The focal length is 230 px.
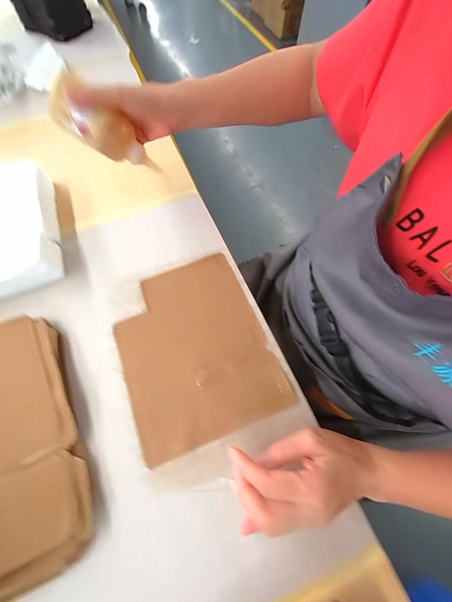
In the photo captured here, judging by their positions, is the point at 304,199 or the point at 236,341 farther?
the point at 304,199

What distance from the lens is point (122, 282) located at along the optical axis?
35.5cm

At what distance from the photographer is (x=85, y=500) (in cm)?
23.8

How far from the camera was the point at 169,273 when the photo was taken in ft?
1.191

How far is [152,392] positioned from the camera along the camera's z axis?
0.946 feet

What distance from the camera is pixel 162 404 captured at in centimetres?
28.4

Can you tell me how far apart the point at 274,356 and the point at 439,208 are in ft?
0.721

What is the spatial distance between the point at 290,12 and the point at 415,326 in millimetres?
2813

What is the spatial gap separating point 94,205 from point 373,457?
57.3 centimetres

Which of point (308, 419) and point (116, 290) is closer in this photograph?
point (308, 419)

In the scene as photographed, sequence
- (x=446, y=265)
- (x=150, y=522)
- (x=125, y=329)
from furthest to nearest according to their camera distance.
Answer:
(x=125, y=329)
(x=150, y=522)
(x=446, y=265)

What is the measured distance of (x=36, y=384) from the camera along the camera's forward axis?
0.934 feet

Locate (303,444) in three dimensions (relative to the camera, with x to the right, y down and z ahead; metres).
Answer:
(0.076, 0.141, 0.225)

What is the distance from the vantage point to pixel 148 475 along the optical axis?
0.258 meters

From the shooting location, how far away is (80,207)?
428 millimetres

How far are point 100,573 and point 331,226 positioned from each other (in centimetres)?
41.7

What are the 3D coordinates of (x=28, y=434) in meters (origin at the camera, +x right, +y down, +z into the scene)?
(-0.217, 0.147, 0.253)

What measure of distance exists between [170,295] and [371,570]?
0.376 meters

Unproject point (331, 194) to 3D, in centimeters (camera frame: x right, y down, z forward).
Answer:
(76.0, -76.5, 165.4)

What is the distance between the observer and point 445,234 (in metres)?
0.173

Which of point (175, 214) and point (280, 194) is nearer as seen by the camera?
point (175, 214)

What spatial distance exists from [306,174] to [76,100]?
63.49 inches

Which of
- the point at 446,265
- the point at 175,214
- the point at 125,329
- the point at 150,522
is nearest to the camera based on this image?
the point at 446,265
